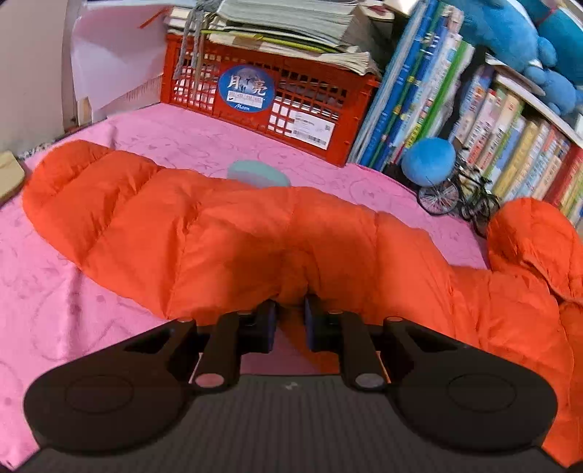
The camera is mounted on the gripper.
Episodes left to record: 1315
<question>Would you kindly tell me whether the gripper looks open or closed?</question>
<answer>Mostly closed, around some fabric</answer>
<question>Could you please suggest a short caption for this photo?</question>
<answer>Gripper handling orange fabric on pink surface</answer>
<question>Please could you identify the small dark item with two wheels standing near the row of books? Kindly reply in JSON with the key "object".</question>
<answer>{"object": "toy bicycle"}</answer>
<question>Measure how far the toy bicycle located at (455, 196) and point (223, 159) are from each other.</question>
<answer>31.8 cm</answer>
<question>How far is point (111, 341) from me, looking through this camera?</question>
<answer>12.2 cm</answer>
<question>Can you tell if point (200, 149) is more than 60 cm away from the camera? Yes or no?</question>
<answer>no</answer>
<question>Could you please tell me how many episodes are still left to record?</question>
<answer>1315 episodes</answer>
